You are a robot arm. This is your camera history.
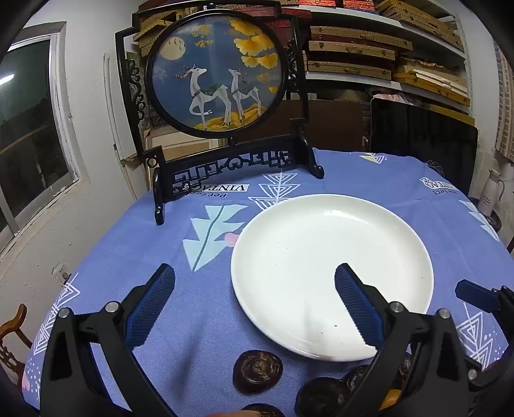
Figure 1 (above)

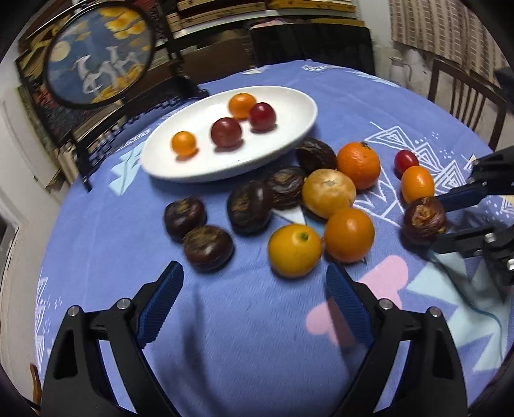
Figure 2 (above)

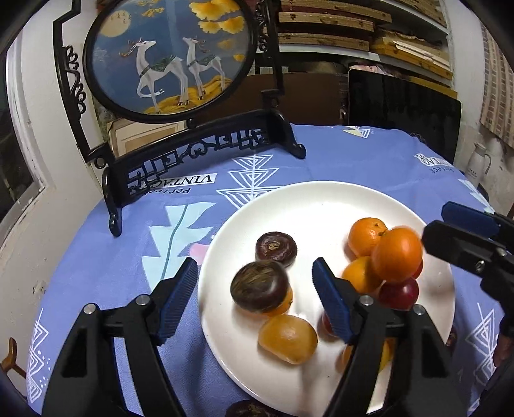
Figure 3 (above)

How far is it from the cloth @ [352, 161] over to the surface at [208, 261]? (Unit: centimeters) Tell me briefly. approx 33.6 centimetres
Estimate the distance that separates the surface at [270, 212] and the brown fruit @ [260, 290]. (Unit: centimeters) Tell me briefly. About 12.3 centimetres, straight-line.
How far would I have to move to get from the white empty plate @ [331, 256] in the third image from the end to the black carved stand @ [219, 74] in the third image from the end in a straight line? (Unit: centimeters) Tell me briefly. Around 39.3 centimetres.
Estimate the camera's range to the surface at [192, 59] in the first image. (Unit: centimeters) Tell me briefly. About 29.4 centimetres.
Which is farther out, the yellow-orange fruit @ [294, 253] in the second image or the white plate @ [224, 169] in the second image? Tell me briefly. Farther: the white plate
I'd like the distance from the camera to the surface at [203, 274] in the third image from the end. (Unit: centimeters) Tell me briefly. Close to 25.1 centimetres.
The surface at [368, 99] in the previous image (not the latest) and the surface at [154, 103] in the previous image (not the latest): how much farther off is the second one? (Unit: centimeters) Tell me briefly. By about 13.5 centimetres.
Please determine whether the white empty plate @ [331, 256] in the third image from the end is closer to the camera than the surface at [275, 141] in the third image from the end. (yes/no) yes
